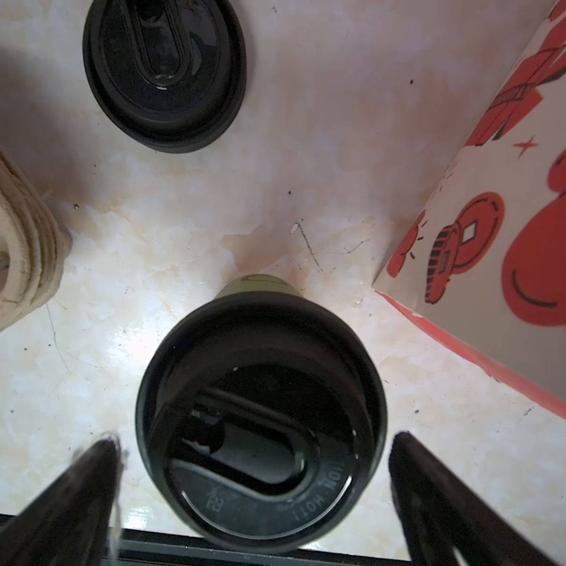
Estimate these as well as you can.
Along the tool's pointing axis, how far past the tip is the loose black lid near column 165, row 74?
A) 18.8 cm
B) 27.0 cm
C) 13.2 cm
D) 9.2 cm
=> C) 13.2 cm
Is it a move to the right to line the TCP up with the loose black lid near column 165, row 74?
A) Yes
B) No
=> B) No
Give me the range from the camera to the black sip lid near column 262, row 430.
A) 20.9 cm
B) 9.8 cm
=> B) 9.8 cm
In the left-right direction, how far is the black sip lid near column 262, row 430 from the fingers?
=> Right by 0.3 cm
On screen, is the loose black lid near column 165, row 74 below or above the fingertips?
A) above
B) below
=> A) above
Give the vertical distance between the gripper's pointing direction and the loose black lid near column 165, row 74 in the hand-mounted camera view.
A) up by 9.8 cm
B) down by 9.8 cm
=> A) up by 9.8 cm
